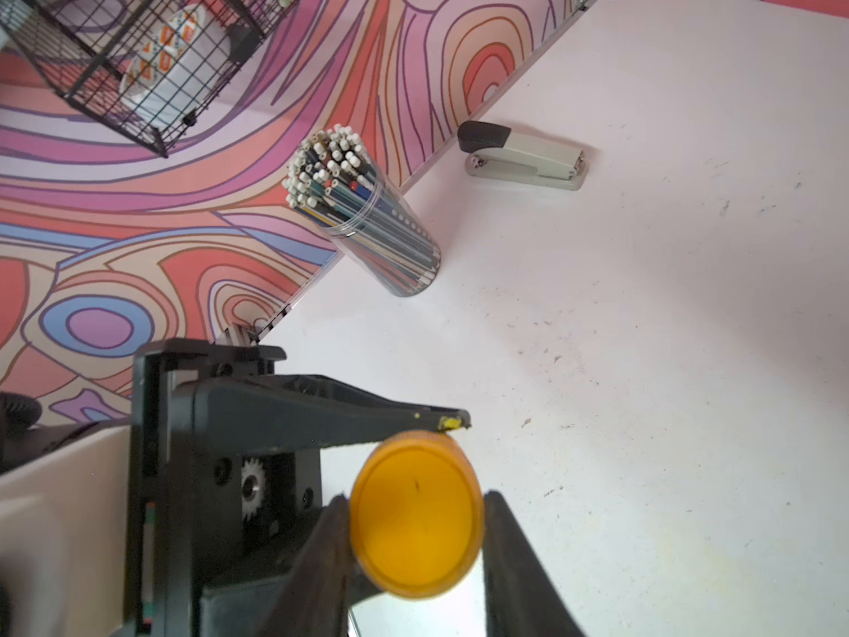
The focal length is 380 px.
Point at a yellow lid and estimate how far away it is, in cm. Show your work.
Pixel: (417, 499)
Endpoints: (351, 515), (483, 513)
Size in pixels = √((483 - 351)² + (515 - 513)²) = 132 px
Actual size ≈ 3.1 cm
Distance from the camera = focal length × actual size / size in pixels = 380 × 3.1 / 132 = 8.9 cm
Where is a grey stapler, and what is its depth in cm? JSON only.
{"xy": [518, 157], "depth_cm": 42.8}
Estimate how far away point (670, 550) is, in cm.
27.5
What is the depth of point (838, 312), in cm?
28.2
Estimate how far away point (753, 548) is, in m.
0.256
